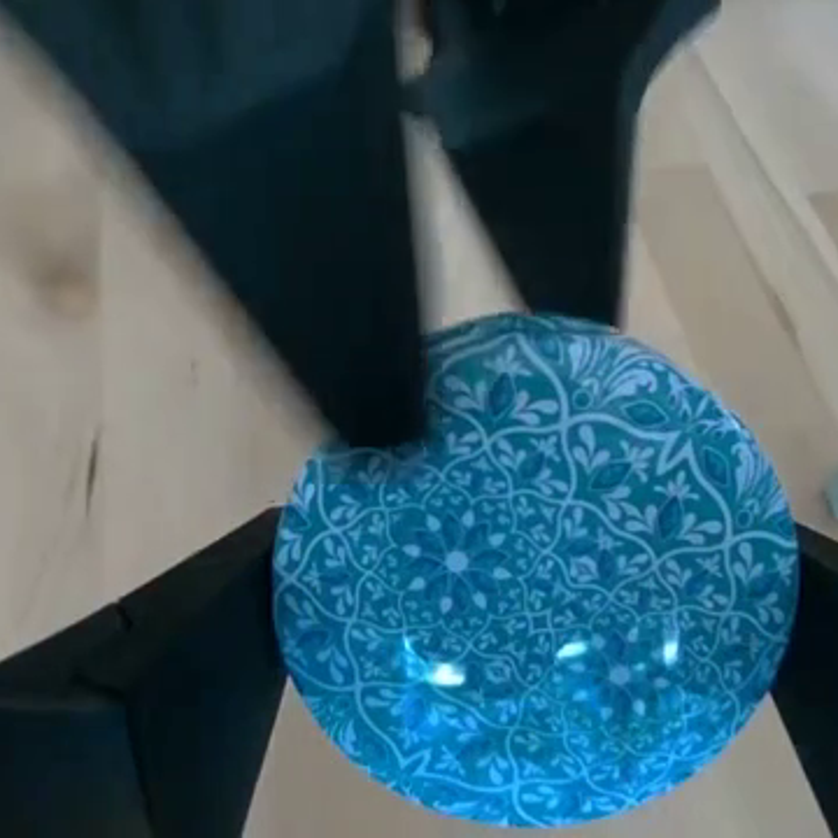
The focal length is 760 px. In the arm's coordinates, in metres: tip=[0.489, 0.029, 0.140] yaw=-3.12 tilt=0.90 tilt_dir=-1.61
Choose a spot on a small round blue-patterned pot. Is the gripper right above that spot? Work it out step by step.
Small round blue-patterned pot: at (536, 566)
Spot straight below the gripper: (530, 543)
Error right in the image ≈ -0.003 m
Error up in the image ≈ -0.012 m
Image right, in the arm's axes = (cos(yaw), sin(yaw)) = (cos(-3.12), sin(-3.12)) = (-1.000, -0.022)
Image up, in the arm's axes = (-sin(yaw), cos(yaw)) = (0.022, -1.000)
Move = error right × image right + error up × image up = -0.003 × (-1.000, -0.022) + (-0.012) × (0.022, -1.000) = (0.003, 0.012) m
Target = tip + move = (0.489, 0.029) + (0.003, 0.012) = (0.492, 0.041) m
Length of the move = √(0.003² + 0.012²) = 0.012 m
Lined up (within 0.02 m)? 0.012 < 0.02, so yes
